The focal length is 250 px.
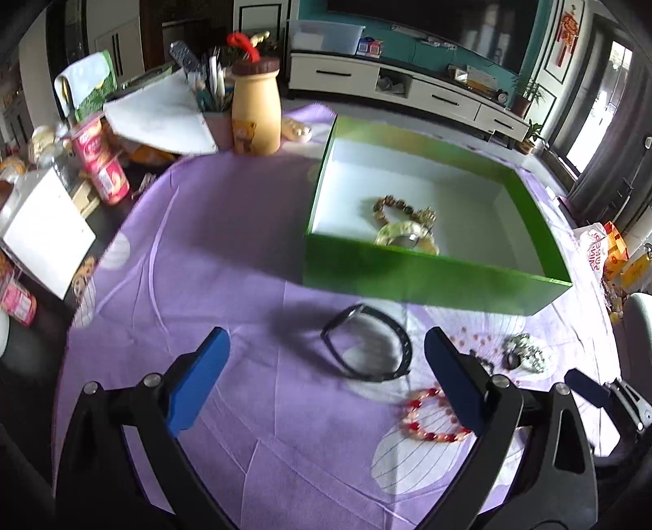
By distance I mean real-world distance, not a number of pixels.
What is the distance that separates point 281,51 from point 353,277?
1833mm

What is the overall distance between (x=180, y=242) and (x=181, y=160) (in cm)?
15.7

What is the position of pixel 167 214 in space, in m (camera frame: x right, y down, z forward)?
(-0.183, -0.051, 0.245)

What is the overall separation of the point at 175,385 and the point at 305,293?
153 millimetres

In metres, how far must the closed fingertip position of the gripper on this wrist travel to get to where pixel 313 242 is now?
0.057

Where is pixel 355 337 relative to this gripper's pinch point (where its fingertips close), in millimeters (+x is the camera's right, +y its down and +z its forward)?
(24, 29, 65)

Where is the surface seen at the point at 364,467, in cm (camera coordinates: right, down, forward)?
(2.8, 15.2, 13.4)

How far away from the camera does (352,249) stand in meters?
0.165

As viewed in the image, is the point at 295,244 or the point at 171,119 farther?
the point at 171,119

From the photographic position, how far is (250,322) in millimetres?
191

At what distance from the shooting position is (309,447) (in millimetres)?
141

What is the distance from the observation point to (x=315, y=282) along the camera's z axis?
0.677 feet

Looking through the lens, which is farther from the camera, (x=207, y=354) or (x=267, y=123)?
(x=267, y=123)

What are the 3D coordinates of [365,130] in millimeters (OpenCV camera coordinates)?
(50, -162, 286)

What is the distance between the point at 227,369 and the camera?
166 mm

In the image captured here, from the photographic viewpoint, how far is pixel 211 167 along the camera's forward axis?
0.994 ft

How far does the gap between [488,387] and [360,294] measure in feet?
0.506

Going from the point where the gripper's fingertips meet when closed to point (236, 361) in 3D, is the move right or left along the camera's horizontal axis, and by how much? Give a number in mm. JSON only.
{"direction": "left", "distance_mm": 68}

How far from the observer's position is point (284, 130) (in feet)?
1.181

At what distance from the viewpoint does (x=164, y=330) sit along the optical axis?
0.174 meters

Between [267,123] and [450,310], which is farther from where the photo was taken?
[267,123]

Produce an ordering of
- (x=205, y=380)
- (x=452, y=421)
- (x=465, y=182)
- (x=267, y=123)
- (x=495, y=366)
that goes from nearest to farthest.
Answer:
(x=205, y=380)
(x=452, y=421)
(x=495, y=366)
(x=267, y=123)
(x=465, y=182)

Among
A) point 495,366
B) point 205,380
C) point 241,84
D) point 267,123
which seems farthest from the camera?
point 267,123

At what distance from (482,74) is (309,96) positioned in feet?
4.894

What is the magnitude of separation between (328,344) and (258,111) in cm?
28.4

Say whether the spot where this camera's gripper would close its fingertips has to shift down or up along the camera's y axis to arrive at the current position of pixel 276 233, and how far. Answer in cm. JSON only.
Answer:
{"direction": "up", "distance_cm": 6.0}

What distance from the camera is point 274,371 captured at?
0.172m
